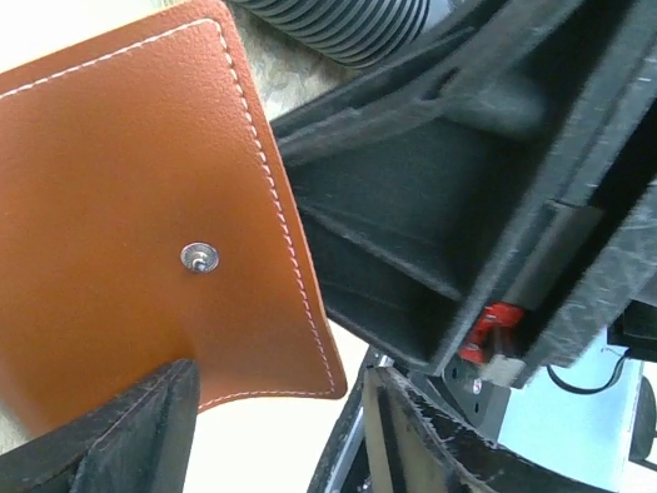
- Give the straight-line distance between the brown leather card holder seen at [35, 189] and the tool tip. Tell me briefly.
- My estimate: 7.6 cm.
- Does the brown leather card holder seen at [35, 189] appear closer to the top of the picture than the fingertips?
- Yes.
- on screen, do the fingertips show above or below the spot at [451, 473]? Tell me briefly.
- In the picture, the fingertips are above the spot at [451, 473].
